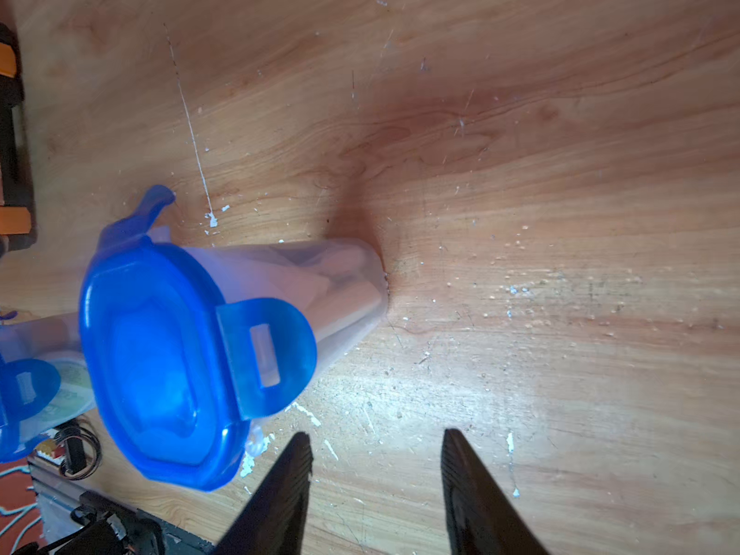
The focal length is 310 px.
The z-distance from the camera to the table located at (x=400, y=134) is 20.7 centimetres.
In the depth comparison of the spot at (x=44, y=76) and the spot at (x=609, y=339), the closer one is the spot at (x=609, y=339).
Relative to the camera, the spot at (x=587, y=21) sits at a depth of 15.5 centimetres.
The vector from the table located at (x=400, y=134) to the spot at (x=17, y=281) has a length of 66.2 centimetres.
